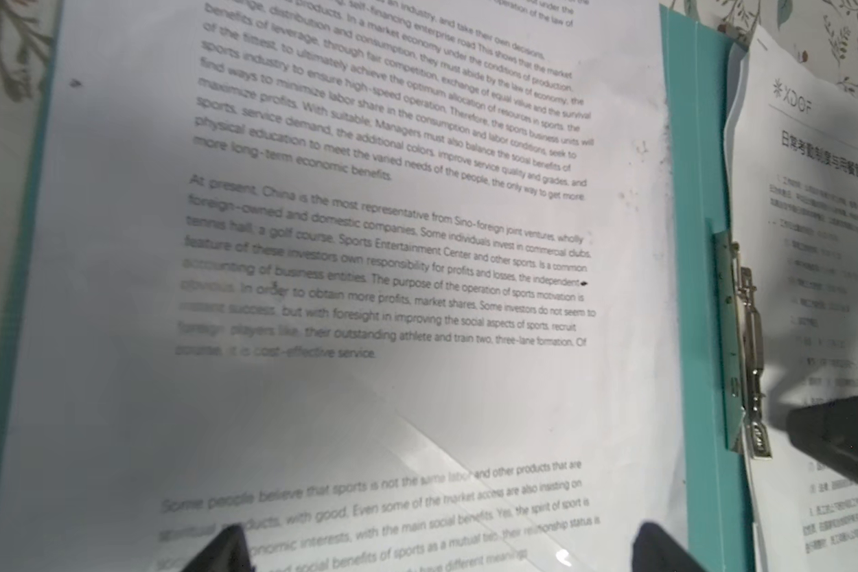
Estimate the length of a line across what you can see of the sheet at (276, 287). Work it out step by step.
True span ≈ 22.0 cm
Endpoints: (27, 287), (674, 287)
Span in pixels = 674 - 27 = 647 px
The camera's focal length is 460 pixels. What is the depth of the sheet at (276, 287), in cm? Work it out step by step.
Depth = focal length × true span / span in pixels = 460 × 22.0 / 647 = 15.6 cm
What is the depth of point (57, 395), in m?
0.111
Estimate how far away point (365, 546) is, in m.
0.137
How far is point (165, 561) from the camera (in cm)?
11.6
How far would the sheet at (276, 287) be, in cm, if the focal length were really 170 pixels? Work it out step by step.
Depth = focal length × true span / span in pixels = 170 × 22.0 / 647 = 5.8 cm
